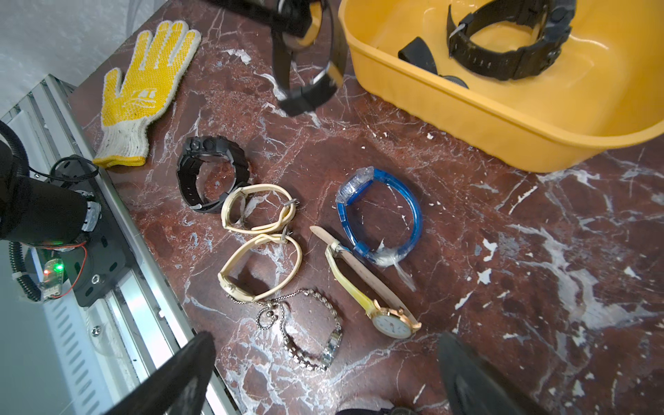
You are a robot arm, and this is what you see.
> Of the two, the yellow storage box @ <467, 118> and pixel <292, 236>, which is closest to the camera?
yellow storage box @ <467, 118>
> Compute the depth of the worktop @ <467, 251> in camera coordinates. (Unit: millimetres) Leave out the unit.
196
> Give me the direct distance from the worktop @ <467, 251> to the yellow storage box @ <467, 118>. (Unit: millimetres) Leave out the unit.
101
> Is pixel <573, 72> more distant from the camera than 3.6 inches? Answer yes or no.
yes
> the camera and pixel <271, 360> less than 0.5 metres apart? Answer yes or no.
yes
